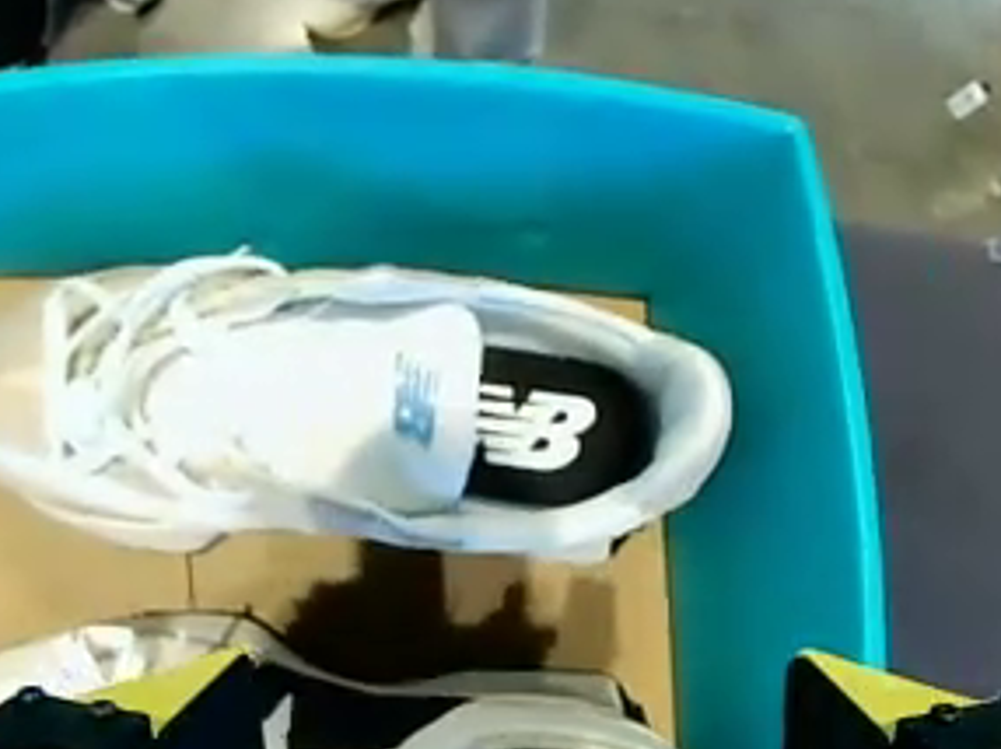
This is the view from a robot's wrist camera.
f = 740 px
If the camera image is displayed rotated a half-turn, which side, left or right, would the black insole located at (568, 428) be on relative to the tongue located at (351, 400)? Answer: Left.
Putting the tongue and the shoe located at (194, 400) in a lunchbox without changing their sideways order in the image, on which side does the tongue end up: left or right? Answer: Right.
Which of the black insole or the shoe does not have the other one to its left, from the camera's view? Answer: The shoe.
